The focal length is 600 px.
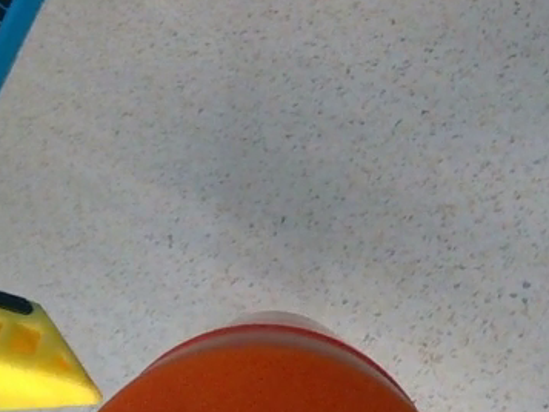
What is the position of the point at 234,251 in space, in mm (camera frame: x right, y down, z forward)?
(-30, 34, 448)

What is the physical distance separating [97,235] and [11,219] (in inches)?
5.18

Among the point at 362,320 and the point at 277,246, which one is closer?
the point at 362,320

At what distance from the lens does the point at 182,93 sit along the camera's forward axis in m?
0.54

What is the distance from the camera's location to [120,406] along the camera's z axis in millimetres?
66

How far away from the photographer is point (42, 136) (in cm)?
61.9

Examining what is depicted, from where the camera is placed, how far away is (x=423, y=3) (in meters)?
0.44

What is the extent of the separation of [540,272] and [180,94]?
0.33 metres

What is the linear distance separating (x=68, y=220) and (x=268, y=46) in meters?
0.24

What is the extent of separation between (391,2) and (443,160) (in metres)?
0.14

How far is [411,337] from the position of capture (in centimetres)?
36.0

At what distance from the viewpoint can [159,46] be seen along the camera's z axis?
1.876ft

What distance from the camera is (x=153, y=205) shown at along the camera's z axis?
507 millimetres

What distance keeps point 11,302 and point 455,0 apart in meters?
0.35

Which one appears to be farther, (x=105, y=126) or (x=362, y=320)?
(x=105, y=126)

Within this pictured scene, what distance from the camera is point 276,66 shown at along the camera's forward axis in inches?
19.28

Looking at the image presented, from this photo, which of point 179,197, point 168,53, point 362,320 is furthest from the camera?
point 168,53

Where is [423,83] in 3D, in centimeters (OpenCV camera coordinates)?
(10.0, -8.2, 41.7)

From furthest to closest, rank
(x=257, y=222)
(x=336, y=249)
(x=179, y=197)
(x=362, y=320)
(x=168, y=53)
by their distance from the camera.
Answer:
(x=168, y=53) → (x=179, y=197) → (x=257, y=222) → (x=336, y=249) → (x=362, y=320)

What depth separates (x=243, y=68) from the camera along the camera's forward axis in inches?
19.96

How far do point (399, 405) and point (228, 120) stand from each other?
44.5cm

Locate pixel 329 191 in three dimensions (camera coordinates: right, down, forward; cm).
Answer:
(3.8, -1.0, 42.5)

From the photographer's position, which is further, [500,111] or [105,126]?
[105,126]
